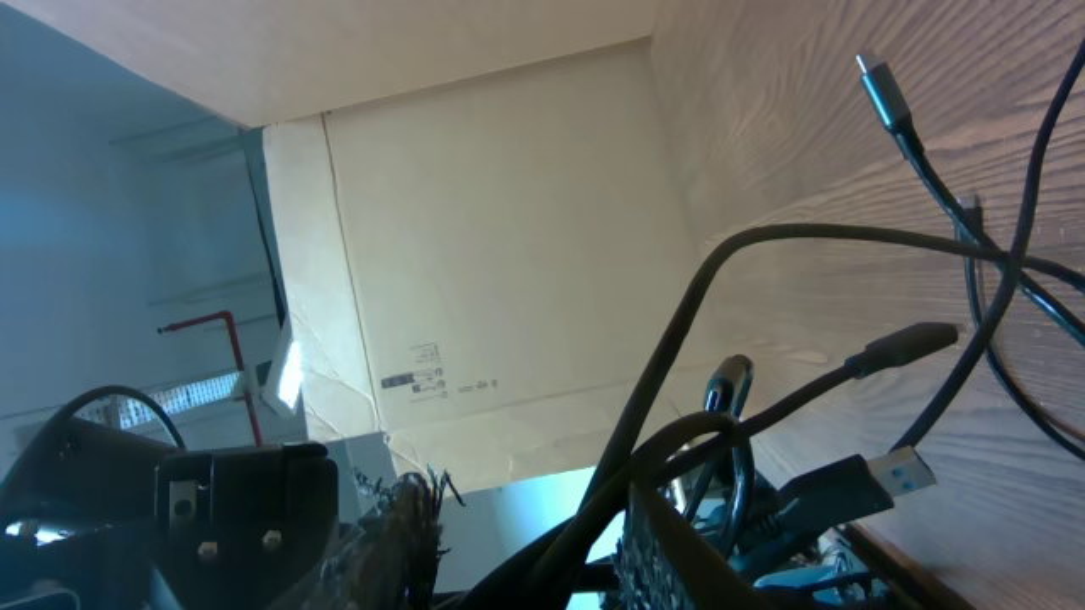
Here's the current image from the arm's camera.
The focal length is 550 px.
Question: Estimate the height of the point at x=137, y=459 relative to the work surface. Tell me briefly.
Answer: It's 46.6 centimetres up.

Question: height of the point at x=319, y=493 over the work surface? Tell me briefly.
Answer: Its height is 36.2 centimetres.

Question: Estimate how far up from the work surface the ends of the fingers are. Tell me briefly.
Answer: The tips are 25.5 centimetres up.

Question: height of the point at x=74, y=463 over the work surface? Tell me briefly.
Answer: It's 48.4 centimetres up.

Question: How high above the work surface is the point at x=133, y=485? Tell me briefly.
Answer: Its height is 46.5 centimetres.

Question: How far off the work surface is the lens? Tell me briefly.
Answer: The camera is at 23.9 centimetres.

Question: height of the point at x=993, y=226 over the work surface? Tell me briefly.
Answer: Its height is 0.0 centimetres.

